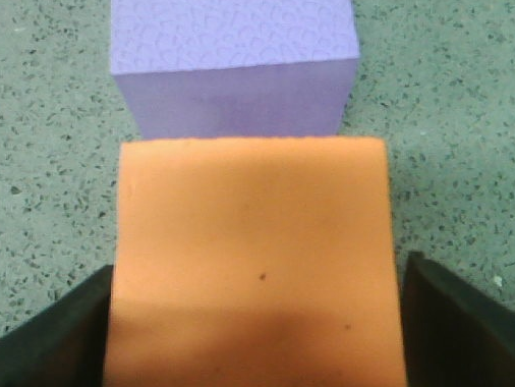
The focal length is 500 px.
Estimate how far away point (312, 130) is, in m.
0.155
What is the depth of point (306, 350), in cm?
9.7
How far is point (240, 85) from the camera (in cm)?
12.6
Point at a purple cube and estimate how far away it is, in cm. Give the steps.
Pixel: (232, 45)
Endpoints: (111, 47), (357, 47)
Apparent span = 357 − 111 = 246 px
Actual span ≈ 6.0 cm
Depth = focal length × actual span / apparent span = 500 × 6.0 / 246 = 12.2 cm
